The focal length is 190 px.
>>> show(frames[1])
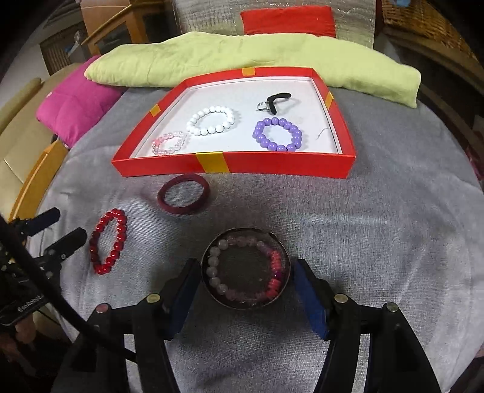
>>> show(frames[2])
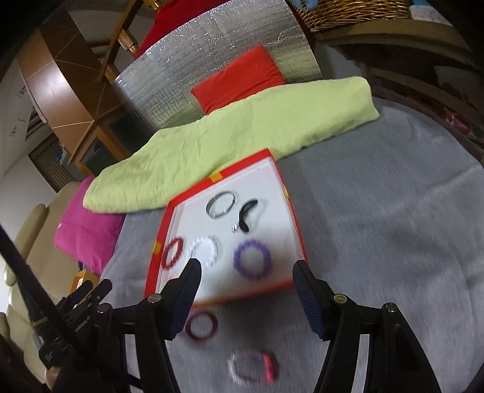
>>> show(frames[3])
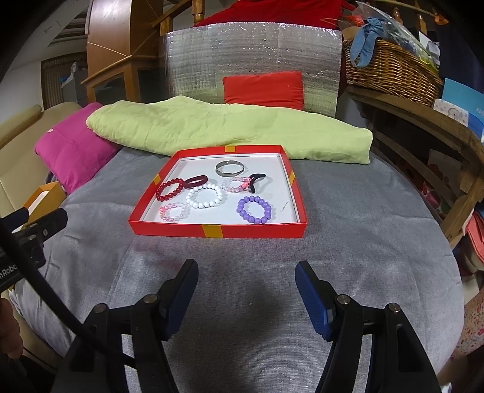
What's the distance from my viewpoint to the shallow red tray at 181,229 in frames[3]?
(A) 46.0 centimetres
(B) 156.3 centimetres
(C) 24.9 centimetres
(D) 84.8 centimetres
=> (C)
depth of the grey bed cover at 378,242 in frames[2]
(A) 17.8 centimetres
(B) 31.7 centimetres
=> (A)
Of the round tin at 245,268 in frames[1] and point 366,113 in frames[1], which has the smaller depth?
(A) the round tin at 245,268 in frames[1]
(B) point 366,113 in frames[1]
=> (A)
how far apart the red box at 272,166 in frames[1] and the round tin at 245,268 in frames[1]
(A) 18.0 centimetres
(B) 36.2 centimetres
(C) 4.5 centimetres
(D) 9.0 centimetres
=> (D)
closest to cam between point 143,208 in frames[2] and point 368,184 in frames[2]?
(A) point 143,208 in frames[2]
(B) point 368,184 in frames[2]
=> (B)
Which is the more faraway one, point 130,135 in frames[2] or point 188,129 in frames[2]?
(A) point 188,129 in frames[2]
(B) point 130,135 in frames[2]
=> (B)
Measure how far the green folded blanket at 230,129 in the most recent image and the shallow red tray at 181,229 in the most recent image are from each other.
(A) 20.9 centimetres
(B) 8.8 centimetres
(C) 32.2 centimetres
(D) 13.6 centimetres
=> (C)
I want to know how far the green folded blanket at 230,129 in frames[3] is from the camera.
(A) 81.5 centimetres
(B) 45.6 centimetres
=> (B)
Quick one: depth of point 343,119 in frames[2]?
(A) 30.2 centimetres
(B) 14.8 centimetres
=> (A)
